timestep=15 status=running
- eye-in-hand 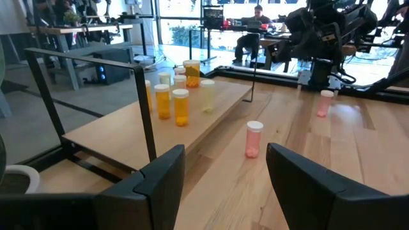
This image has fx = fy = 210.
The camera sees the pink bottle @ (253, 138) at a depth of 34 cm.
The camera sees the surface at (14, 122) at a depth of 222 cm.
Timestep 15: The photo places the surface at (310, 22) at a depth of 51 cm.
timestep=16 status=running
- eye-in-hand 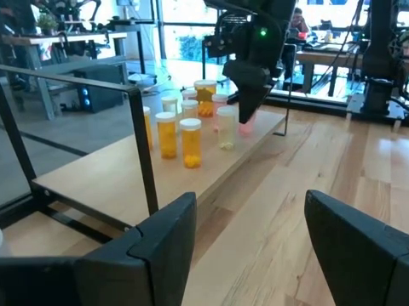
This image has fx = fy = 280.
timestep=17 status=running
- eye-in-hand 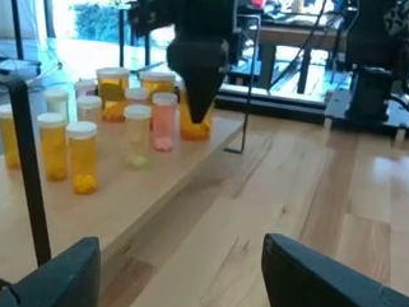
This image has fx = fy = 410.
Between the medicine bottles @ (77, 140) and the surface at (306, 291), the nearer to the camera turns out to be the surface at (306, 291).
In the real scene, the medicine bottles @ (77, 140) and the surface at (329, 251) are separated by 25 cm, point to point.
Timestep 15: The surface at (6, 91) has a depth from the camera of 302 cm.
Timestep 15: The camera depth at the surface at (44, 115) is 240 cm.
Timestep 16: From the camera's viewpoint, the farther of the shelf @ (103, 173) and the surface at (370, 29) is the surface at (370, 29).
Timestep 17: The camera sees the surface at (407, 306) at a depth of 7 cm.
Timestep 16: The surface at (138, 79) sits 376 cm from the camera.
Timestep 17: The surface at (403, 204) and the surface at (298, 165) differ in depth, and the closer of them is the surface at (403, 204).
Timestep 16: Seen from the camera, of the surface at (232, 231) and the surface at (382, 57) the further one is the surface at (382, 57).
